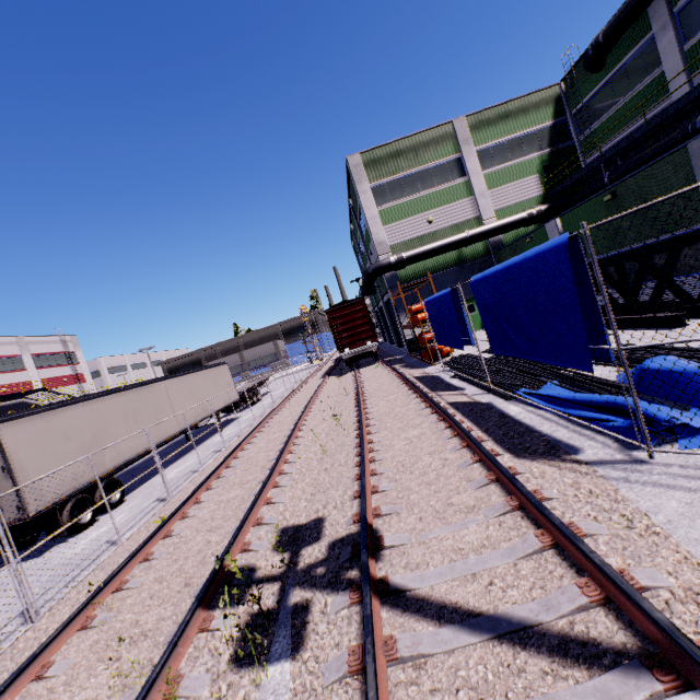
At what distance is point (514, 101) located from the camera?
25219mm

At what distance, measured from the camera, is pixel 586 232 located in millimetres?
4422

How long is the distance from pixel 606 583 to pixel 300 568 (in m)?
3.53

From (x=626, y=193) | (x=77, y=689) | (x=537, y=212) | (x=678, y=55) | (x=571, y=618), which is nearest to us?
(x=571, y=618)

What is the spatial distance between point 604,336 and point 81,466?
14225mm

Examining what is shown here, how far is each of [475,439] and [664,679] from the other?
159 inches

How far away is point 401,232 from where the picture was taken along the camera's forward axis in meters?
25.9

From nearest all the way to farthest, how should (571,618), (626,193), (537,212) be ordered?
(571,618), (626,193), (537,212)

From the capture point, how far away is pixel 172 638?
12.3 ft

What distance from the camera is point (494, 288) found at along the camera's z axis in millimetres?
7293

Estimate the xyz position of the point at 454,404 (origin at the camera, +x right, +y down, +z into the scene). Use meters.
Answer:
(2.82, 1.46, 9.44)

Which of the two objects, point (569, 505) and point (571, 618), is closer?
point (571, 618)

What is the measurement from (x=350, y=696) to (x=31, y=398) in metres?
53.8

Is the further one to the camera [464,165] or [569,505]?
[464,165]

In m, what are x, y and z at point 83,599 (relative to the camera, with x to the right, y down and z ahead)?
(-4.21, 3.95, 5.53)

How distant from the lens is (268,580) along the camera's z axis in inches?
183

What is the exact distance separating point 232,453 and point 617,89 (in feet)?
96.5

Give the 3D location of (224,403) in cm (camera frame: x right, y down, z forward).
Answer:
(-789, 334, 2205)

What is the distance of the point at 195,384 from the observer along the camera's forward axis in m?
19.4

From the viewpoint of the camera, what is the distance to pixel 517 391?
343 inches

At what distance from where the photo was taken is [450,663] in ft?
9.29

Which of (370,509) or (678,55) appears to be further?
(678,55)

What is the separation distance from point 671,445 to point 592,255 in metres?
2.86
